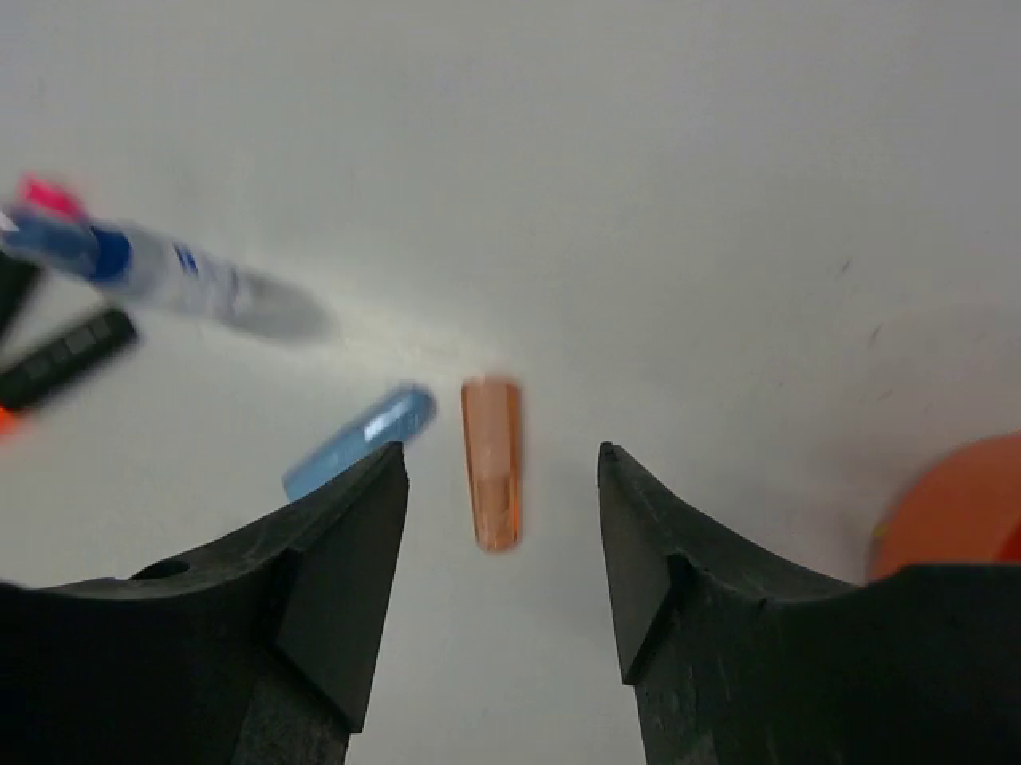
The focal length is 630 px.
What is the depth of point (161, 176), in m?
0.333
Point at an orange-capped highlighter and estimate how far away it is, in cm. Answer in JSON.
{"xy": [490, 399], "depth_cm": 30.6}
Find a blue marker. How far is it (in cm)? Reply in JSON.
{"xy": [394, 418], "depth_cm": 30.9}
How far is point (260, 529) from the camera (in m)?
0.092
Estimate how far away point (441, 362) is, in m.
0.318
